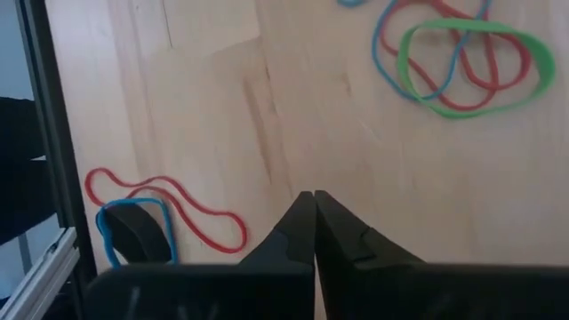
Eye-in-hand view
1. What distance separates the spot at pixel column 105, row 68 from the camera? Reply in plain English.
That's 0.225m.
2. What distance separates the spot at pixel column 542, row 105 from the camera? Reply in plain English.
That's 0.135m.
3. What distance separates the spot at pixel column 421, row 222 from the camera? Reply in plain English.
That's 0.156m.
